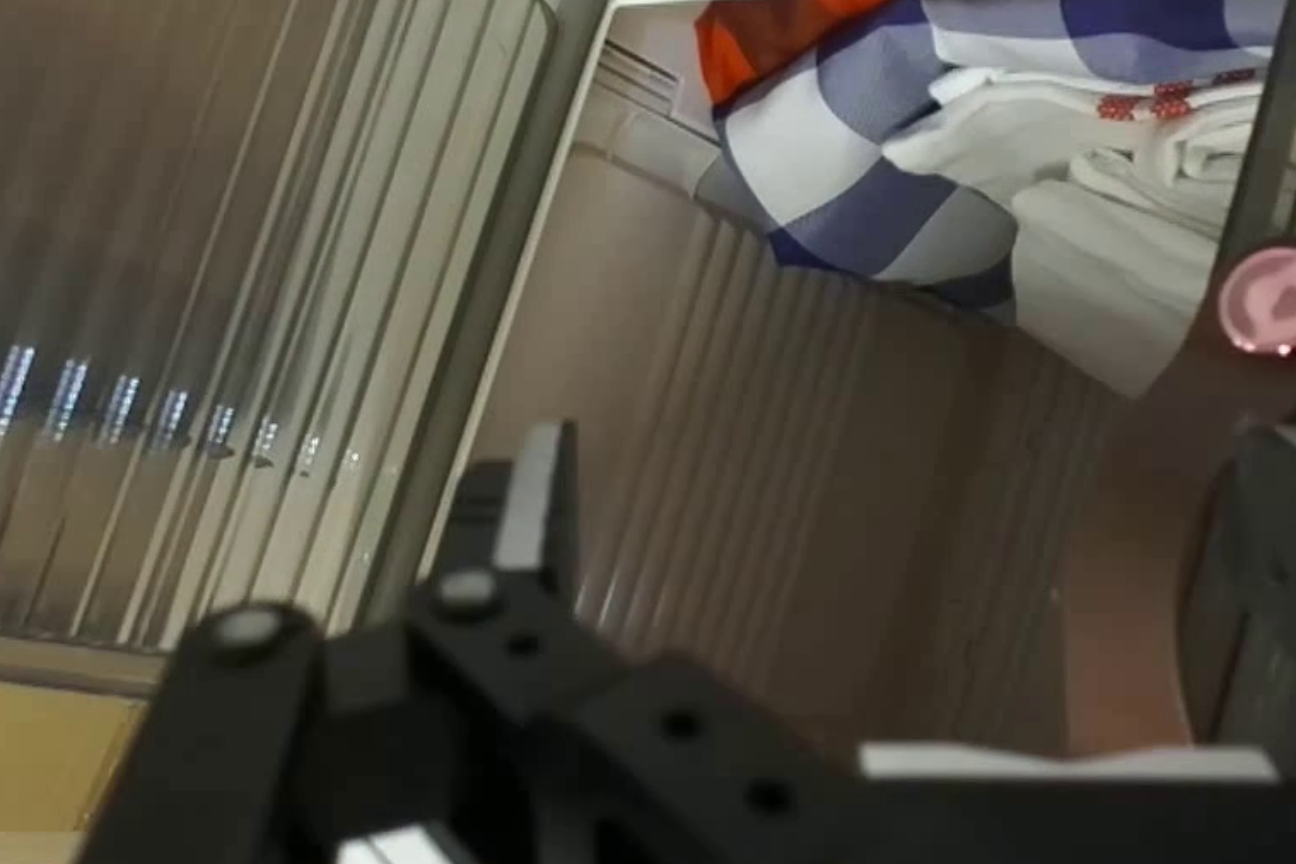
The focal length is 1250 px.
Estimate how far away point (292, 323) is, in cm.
30.6
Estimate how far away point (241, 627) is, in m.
0.108
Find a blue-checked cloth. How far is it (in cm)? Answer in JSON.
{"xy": [1143, 24], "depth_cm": 26.8}
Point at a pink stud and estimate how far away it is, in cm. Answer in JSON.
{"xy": [1279, 286], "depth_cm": 16.5}
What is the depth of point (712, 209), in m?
0.416
